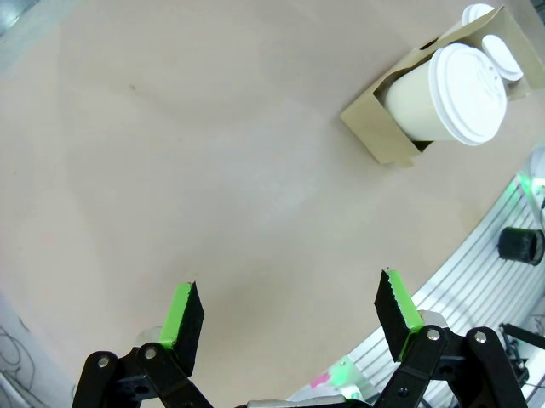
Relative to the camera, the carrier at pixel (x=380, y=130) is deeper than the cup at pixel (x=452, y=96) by 107 millimeters.
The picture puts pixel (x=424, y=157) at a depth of 389 millimeters.
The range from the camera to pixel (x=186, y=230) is 343 millimeters.
